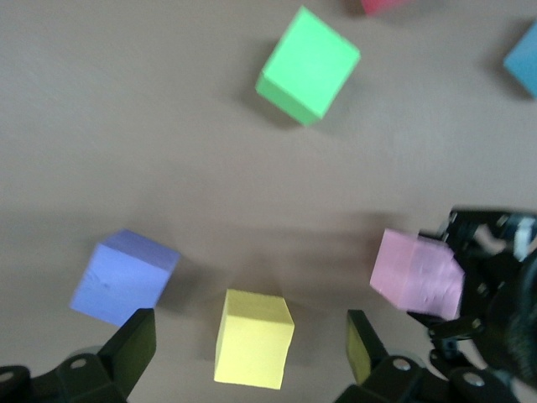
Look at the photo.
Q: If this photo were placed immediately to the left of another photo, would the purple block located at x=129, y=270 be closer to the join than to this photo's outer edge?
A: no
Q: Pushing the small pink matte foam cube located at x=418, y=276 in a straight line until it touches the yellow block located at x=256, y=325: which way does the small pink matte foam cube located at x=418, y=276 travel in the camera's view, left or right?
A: left
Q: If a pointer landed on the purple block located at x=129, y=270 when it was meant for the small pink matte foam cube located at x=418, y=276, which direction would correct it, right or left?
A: right
